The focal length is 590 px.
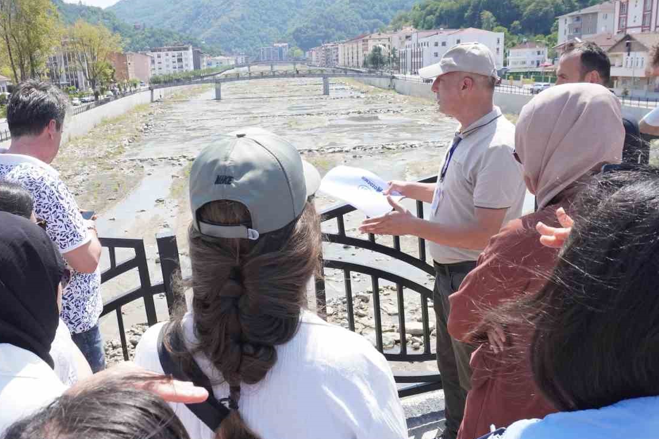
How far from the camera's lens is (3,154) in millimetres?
2753

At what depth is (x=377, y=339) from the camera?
10.3 ft

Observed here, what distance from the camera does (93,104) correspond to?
46.2 m

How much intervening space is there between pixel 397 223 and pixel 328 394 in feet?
4.76

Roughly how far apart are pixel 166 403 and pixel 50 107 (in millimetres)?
2492

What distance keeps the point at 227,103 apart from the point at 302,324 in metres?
72.1

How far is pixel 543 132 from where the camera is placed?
175 centimetres

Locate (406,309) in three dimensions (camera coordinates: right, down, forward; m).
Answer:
(1.10, 1.29, 8.41)

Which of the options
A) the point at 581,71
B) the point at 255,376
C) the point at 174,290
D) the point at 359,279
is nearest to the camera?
the point at 255,376

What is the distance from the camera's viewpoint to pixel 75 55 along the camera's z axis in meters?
70.8

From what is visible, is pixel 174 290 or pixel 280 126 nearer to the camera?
pixel 174 290

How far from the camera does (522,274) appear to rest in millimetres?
1563

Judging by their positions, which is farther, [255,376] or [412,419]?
[412,419]

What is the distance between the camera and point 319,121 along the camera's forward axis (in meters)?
44.5

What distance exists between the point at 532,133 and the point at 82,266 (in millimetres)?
1985

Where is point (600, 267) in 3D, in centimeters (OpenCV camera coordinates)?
(42, 8, 94)

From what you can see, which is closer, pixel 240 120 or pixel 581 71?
pixel 581 71

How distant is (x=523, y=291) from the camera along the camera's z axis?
1.53 meters

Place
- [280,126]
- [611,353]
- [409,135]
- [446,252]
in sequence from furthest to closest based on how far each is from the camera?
[280,126]
[409,135]
[446,252]
[611,353]

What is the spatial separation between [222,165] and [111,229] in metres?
16.0

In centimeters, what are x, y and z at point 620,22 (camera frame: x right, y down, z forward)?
(3211, -2171, 6808)

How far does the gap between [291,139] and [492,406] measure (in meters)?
32.8

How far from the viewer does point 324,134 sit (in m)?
36.4
